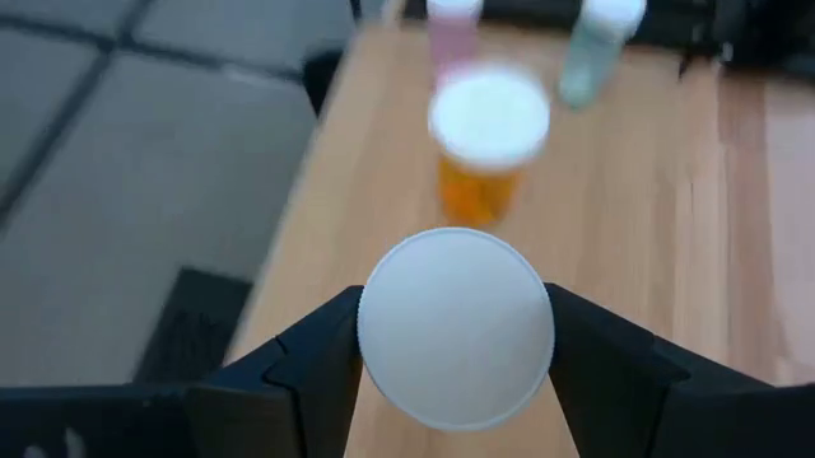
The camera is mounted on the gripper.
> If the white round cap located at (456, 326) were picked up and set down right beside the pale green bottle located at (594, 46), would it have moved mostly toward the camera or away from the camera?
away from the camera
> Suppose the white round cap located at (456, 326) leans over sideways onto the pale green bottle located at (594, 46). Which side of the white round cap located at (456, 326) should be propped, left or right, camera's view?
right
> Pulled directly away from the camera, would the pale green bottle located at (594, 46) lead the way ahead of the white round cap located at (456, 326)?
yes
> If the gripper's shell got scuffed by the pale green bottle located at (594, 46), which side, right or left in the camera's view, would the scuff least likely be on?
left
